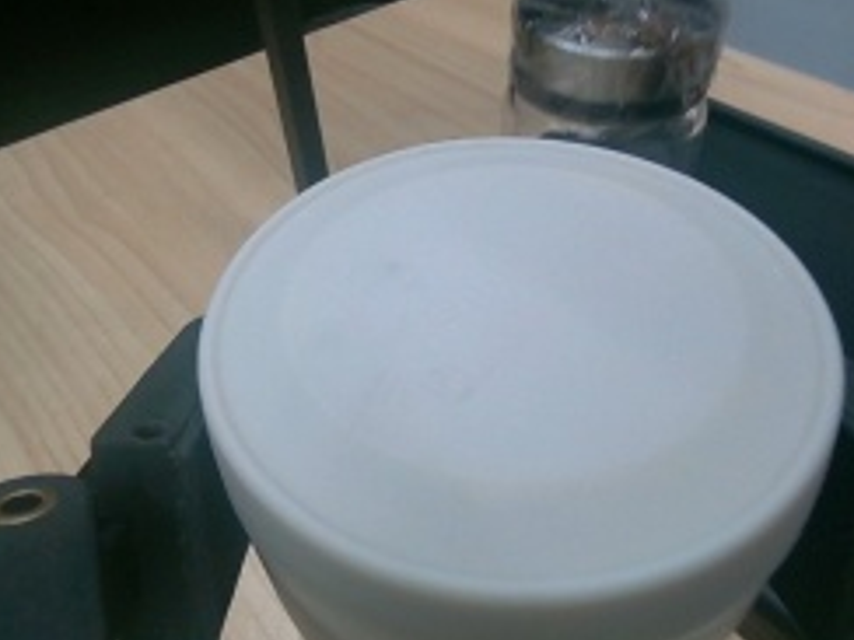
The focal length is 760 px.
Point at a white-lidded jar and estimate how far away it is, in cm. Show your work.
Position in the image: (519, 354)
Edges: (211, 431), (834, 431)
Apparent size = 834 - 211 = 623 px
Actual size ≈ 5.3 cm
Distance from the camera = focal length × actual size / apparent size = 760 × 5.3 / 623 = 6.5 cm
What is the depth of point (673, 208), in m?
0.085
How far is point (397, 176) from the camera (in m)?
0.091
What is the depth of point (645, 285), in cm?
7.7
